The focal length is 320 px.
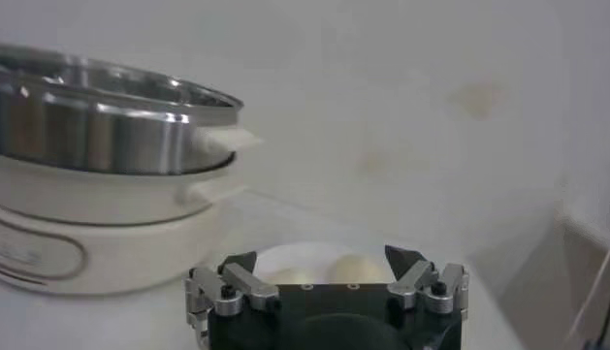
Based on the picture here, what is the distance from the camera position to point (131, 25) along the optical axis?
0.698 m

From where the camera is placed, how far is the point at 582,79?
561 millimetres

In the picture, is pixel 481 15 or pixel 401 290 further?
pixel 481 15

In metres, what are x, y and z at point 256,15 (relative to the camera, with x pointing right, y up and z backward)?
(-0.096, 0.318, -0.641)

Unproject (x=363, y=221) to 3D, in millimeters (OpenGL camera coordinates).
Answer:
(123, -98, -671)

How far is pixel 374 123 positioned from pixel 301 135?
149 millimetres

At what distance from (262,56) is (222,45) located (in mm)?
90

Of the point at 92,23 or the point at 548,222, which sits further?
the point at 92,23

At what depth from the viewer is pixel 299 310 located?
14.7 cm

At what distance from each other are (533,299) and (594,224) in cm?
18.6

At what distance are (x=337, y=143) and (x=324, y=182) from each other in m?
0.085

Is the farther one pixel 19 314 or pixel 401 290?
pixel 19 314

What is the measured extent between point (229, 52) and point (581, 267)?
32.51 inches

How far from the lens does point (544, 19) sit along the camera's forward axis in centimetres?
55.2

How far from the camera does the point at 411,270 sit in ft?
0.574

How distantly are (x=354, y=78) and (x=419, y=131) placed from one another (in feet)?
0.533

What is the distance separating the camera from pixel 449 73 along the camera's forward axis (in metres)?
0.590

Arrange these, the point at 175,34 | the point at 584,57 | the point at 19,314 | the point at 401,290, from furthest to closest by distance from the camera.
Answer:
the point at 175,34 > the point at 584,57 > the point at 19,314 > the point at 401,290

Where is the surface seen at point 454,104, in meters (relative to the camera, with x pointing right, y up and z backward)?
(0.281, 0.133, -0.599)

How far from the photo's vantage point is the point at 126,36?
0.703 meters

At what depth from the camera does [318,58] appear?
62.3 centimetres

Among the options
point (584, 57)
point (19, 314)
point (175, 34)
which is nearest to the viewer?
point (19, 314)

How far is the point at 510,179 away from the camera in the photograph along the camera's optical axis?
610 mm
